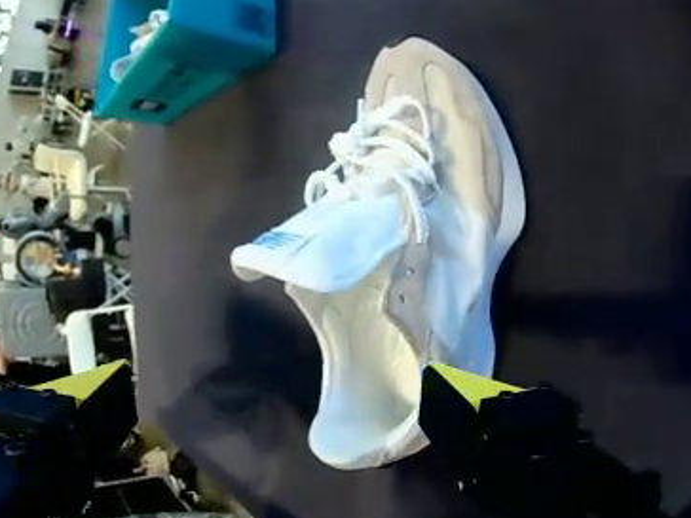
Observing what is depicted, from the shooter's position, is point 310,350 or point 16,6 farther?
point 16,6

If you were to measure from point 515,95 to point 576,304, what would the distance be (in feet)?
0.473

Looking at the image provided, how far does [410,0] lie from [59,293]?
2629 millimetres

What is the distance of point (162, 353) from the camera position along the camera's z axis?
723 mm

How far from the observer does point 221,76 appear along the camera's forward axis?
467mm

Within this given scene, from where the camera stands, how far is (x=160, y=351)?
72.9 cm

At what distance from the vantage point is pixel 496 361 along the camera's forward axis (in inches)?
10.54

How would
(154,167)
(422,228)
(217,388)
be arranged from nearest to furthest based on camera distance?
(422,228), (217,388), (154,167)

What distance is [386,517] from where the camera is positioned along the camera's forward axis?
1.107 feet

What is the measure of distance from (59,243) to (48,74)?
4.199 m

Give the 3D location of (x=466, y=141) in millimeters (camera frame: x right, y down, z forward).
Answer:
(74, -68, 225)

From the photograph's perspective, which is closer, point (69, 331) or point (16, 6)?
point (69, 331)

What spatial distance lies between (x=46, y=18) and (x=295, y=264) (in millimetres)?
7335

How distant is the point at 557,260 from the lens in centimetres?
23.6

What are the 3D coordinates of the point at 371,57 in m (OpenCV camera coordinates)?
(0.028, -0.180, 0.329)

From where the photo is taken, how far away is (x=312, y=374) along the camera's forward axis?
0.407 m

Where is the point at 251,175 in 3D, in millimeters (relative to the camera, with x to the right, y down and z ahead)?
(-113, -102, 469)

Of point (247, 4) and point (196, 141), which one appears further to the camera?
point (196, 141)

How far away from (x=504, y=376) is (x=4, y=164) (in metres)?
7.176

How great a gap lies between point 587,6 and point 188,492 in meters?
3.267

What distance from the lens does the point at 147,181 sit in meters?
0.753

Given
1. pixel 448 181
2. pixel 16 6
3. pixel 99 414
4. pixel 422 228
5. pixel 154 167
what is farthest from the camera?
pixel 16 6

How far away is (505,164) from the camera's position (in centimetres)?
23.8
